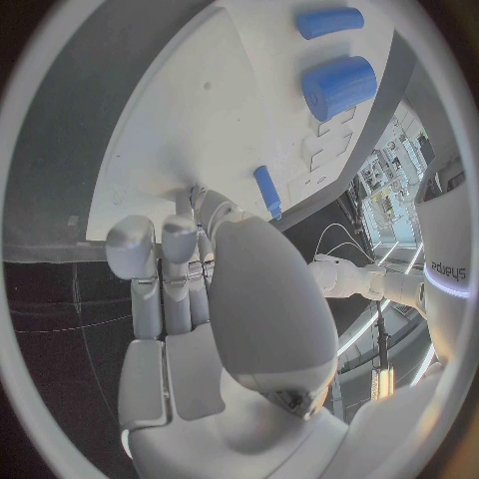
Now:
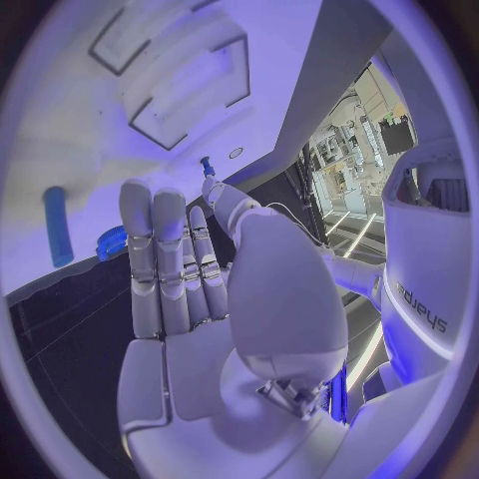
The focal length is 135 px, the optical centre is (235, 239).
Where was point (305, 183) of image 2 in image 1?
[356, 209]
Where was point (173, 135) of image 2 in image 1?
[314, 164]
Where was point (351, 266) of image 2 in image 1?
[400, 279]
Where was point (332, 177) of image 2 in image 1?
[379, 204]
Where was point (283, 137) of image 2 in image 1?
[344, 169]
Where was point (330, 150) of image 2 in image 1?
[375, 175]
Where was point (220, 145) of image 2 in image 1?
[316, 173]
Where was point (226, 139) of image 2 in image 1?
[319, 170]
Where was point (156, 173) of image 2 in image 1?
[283, 184]
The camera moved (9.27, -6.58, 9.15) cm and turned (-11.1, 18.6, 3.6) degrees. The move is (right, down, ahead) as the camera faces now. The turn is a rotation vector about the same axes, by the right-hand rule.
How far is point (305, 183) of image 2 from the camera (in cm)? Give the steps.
Match in image 1: (356, 209)
Lens distortion: too large to triangulate
Depth: about 63.8 cm
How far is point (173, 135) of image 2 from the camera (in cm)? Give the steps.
Match in image 1: (314, 164)
Lens distortion: too large to triangulate
Depth: about 7.3 cm
